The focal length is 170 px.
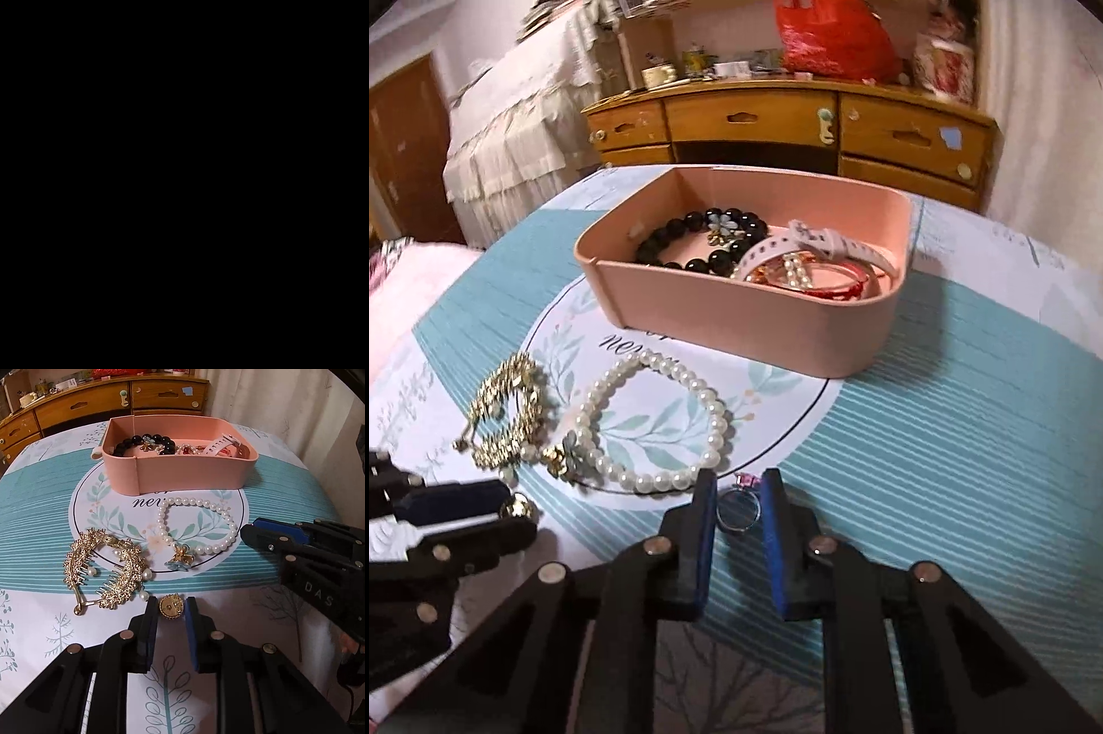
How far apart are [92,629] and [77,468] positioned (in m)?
0.212

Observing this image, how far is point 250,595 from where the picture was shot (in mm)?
140

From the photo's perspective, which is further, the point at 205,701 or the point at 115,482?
the point at 115,482

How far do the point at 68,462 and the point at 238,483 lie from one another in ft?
0.802

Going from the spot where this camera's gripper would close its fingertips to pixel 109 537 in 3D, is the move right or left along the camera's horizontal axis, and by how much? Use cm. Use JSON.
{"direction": "left", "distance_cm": 5.0}

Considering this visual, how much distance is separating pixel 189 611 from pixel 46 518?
0.593ft

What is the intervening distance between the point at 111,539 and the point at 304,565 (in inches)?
5.62

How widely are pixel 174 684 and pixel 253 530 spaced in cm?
14.0

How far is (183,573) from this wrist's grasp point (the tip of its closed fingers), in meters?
0.028

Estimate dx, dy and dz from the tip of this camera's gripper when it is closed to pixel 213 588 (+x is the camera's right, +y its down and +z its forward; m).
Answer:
(0.037, -0.010, 0.010)

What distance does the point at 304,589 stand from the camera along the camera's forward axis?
0.075 metres

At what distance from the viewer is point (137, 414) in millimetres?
610

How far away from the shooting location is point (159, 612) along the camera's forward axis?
0.406ft

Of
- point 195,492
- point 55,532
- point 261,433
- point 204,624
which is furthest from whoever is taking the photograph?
point 261,433

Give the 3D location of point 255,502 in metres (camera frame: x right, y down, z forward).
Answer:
(0.090, -0.060, 0.192)

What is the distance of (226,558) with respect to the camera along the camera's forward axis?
0.153m

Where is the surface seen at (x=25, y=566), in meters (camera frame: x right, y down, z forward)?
(-0.160, 0.014, 0.121)

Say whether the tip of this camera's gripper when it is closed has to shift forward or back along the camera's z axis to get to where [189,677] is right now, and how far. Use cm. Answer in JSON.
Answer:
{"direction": "back", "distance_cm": 2.4}

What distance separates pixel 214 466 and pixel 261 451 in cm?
19.5

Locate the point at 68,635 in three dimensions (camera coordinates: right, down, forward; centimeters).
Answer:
(-9.0, 6.7, 10.4)

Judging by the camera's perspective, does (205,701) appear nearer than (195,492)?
Yes

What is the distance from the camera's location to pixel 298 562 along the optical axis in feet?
0.284

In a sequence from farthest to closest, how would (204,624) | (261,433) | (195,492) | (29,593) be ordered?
1. (261,433)
2. (195,492)
3. (29,593)
4. (204,624)

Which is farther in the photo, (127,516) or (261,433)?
(261,433)

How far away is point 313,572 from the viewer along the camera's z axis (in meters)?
0.074

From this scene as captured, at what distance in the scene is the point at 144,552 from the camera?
5.73 inches

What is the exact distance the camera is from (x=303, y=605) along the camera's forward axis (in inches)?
5.55
